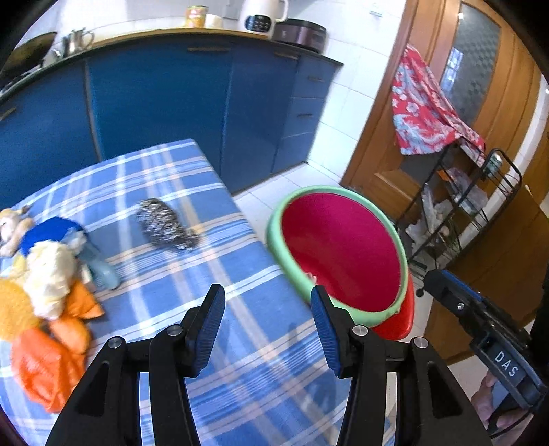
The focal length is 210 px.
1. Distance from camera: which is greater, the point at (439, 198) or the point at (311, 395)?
The point at (439, 198)
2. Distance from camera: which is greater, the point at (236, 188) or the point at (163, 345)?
The point at (236, 188)
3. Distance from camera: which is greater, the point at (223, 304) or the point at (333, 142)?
The point at (333, 142)
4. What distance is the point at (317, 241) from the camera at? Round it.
45 cm
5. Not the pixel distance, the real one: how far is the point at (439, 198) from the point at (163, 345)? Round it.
135 cm
